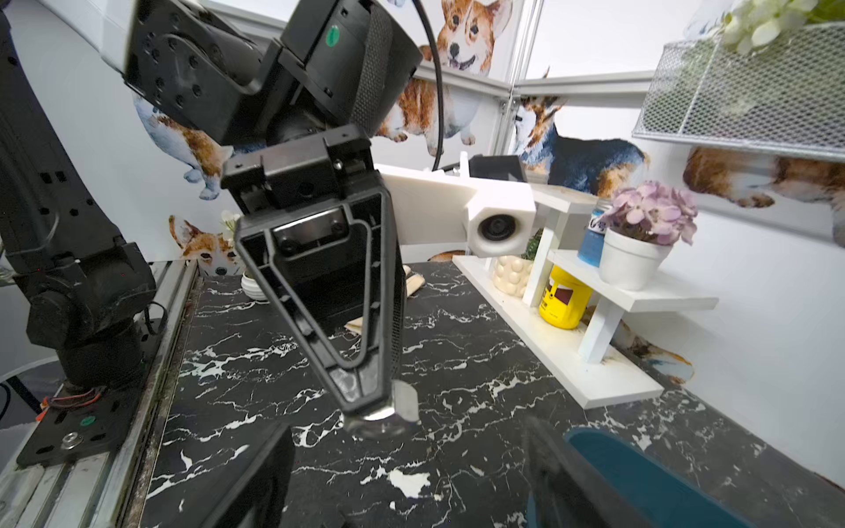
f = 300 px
How far to the side of the end effector does the silver nut at (391, 420) lie? Report lengths in mm. Roughly is fine. Answer in JSON. Positive means right.
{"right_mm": -7}
